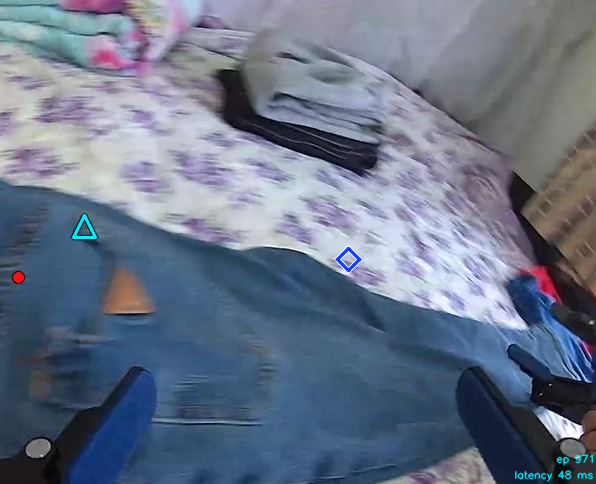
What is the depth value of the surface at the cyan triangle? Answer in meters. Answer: 0.152
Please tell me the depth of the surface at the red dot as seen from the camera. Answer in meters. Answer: 0.114
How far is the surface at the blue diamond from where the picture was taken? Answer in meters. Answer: 0.384
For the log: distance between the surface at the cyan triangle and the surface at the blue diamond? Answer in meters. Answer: 0.278
